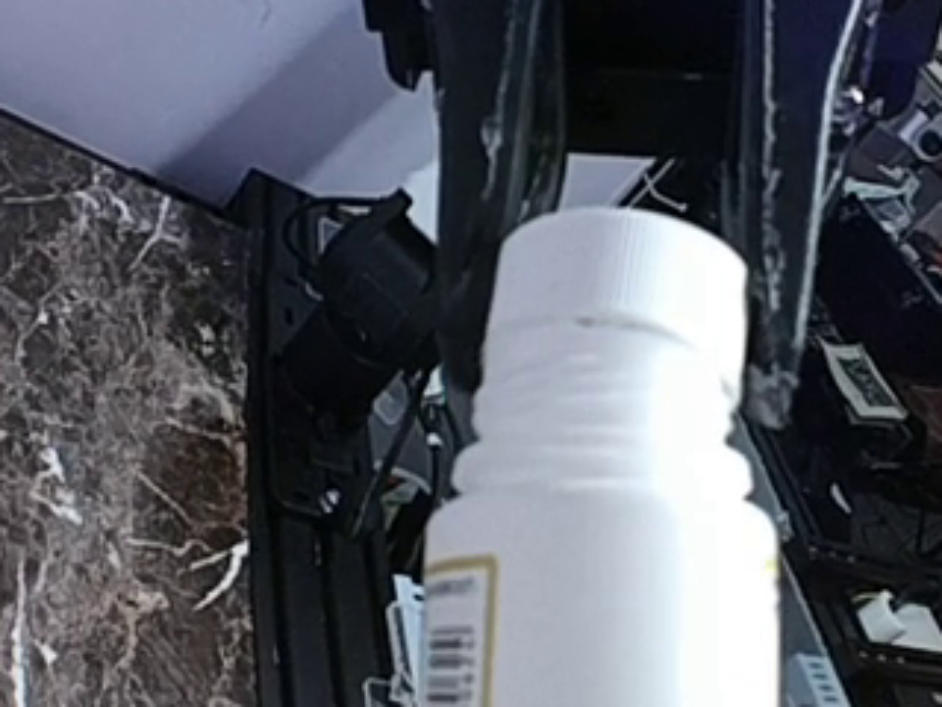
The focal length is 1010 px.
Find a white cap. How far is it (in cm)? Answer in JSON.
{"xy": [584, 263], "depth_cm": 9.3}
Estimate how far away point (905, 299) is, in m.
3.538
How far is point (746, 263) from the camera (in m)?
0.107
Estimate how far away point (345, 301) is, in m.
0.527
